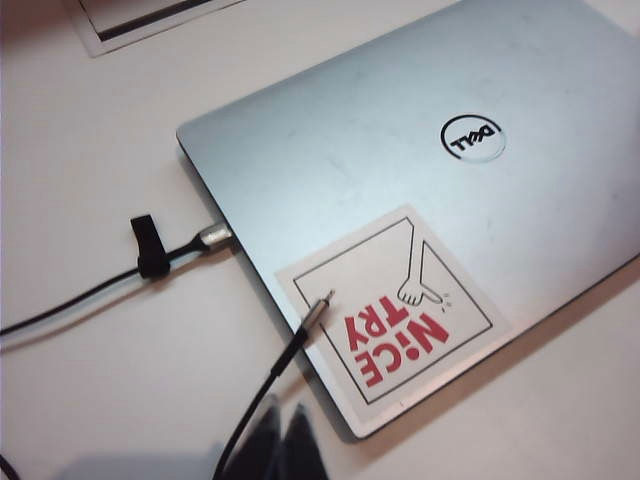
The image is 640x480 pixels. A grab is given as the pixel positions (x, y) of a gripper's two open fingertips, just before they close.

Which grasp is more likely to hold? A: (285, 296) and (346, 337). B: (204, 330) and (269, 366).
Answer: A

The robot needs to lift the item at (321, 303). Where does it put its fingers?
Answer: [[292, 300], [339, 331]]

